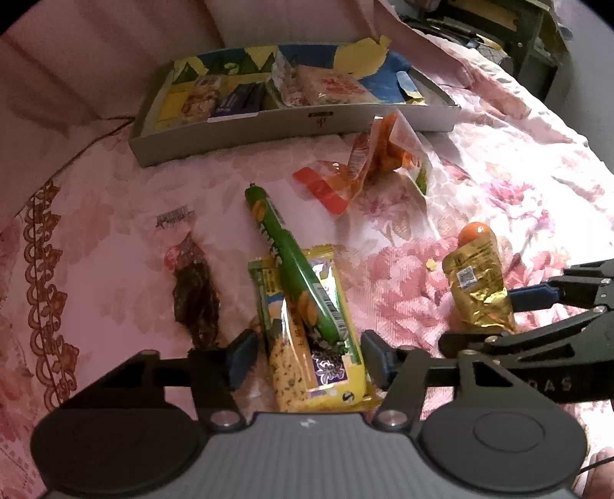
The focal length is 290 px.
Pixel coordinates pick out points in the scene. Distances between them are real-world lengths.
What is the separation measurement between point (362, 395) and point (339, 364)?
2.1 cm

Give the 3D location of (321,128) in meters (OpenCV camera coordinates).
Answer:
(0.011, -0.134, 0.254)

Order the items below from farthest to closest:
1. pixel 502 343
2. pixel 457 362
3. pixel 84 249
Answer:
pixel 84 249, pixel 502 343, pixel 457 362

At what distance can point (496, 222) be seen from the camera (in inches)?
8.71

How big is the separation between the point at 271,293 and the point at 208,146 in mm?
168

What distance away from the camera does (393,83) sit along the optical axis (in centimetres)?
33.7

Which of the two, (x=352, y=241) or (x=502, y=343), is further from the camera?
(x=352, y=241)

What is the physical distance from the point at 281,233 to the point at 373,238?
0.07 meters

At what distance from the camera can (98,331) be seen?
151 mm

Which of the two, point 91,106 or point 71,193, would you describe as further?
point 91,106

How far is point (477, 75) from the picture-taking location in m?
0.33

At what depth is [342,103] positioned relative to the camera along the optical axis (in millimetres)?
256

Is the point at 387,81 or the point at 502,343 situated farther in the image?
the point at 387,81

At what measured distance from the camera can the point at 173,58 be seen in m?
0.33

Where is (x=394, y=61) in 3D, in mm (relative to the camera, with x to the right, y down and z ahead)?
(133, -320, 344)

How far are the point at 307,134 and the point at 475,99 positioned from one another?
1.004 feet

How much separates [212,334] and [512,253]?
0.815 ft

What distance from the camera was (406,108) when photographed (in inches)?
9.74

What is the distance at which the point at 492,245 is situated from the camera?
17.0 centimetres

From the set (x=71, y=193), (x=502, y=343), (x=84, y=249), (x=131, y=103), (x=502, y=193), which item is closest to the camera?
(x=502, y=343)

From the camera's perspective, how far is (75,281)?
167 millimetres

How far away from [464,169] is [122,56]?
48.1 centimetres

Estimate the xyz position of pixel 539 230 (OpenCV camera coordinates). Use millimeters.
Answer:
(245, -38, 227)
